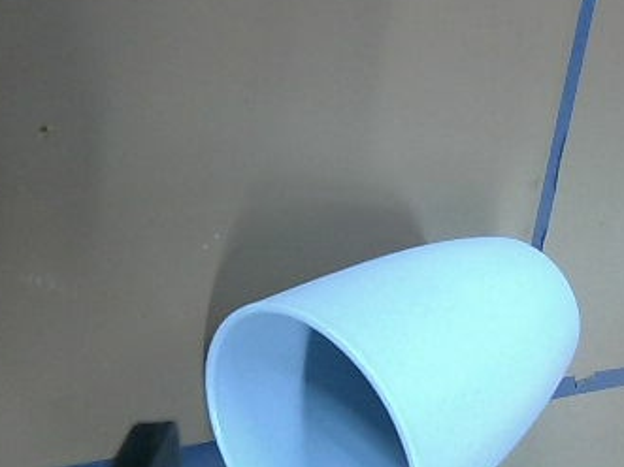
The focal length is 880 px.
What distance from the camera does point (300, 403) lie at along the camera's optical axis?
10.80 inches

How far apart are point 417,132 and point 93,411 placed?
137mm

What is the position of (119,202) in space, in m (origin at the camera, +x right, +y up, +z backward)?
(-0.049, 0.008, -0.229)

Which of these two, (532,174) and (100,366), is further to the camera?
(532,174)

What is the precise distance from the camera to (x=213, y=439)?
0.878ft

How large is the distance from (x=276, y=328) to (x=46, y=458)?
7.0cm

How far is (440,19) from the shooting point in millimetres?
291

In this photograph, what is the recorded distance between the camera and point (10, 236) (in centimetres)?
21.3

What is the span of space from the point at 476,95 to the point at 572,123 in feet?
0.21

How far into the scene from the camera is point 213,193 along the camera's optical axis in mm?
248

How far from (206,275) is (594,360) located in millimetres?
234

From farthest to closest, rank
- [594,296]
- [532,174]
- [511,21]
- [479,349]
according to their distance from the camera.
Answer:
[594,296] > [532,174] > [511,21] > [479,349]

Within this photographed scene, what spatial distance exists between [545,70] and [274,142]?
13.3 cm

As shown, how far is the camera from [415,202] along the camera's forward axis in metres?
0.30

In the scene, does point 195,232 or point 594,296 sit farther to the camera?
point 594,296

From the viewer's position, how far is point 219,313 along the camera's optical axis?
0.850ft

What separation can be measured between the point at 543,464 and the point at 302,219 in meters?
0.20

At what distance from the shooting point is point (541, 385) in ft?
0.86

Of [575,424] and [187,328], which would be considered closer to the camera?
[187,328]

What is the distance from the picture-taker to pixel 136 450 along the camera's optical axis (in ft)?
0.44

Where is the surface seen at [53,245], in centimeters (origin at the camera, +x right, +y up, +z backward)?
(-6.3, -0.3, -22.1)

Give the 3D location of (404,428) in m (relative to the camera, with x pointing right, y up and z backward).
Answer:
(0.022, -0.046, -0.206)

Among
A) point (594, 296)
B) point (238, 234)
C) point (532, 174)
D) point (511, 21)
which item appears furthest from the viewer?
point (594, 296)
